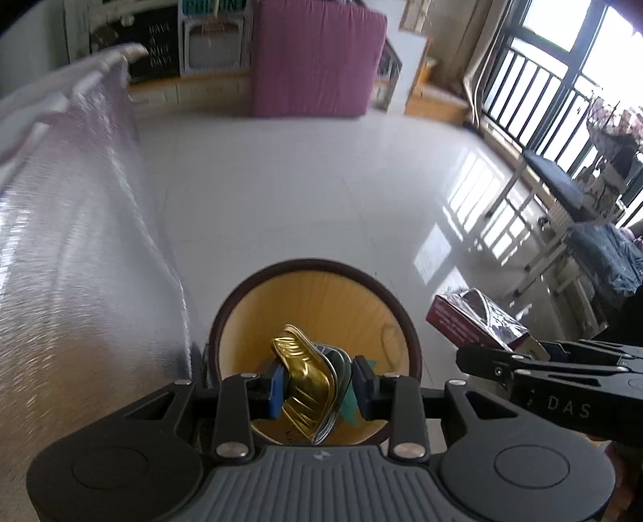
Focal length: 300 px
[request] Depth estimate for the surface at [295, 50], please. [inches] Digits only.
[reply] 47.5
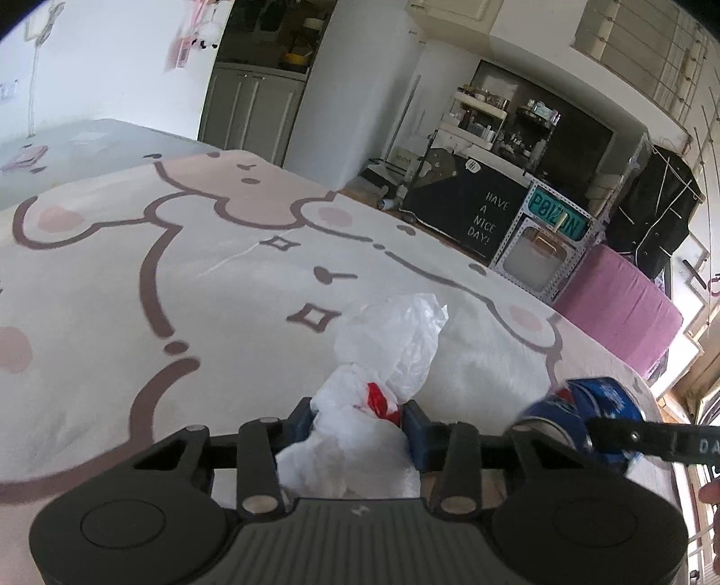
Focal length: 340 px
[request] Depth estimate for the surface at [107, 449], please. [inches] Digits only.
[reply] 4.4
